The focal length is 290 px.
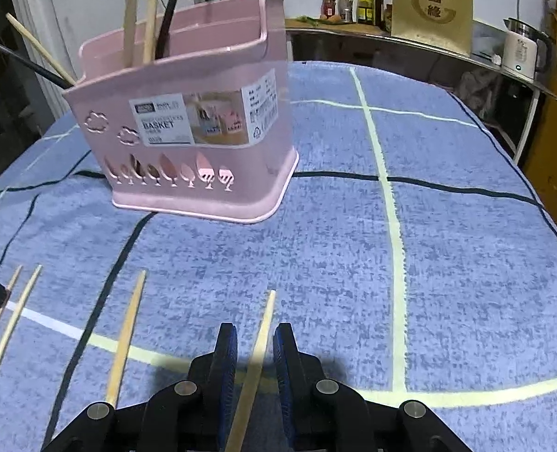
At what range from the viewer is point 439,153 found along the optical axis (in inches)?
9.31

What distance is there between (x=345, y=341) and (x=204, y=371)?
0.230 ft

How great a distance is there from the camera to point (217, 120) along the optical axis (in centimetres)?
14.1

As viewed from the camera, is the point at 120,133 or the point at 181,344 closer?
the point at 181,344

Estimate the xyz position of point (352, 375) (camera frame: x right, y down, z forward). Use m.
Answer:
(0.034, 0.065, 0.112)

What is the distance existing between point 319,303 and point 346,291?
1.6 centimetres

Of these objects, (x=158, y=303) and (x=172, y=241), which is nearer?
(x=158, y=303)

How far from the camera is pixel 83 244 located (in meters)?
0.182

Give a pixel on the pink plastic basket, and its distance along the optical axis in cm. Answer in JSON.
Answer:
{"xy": [190, 135], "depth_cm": 15.2}

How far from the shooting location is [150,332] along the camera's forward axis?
0.131 m

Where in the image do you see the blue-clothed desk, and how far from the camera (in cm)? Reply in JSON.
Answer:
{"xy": [441, 247], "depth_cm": 15.7}

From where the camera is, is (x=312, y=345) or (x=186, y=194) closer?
(x=312, y=345)

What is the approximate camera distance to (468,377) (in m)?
0.102

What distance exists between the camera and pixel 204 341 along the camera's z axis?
127mm

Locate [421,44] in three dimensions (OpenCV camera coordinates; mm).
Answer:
(514, -654, 767)

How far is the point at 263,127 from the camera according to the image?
0.511 ft

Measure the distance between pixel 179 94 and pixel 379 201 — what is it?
0.142 meters

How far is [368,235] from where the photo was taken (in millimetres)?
168

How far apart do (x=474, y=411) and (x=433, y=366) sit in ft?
0.112
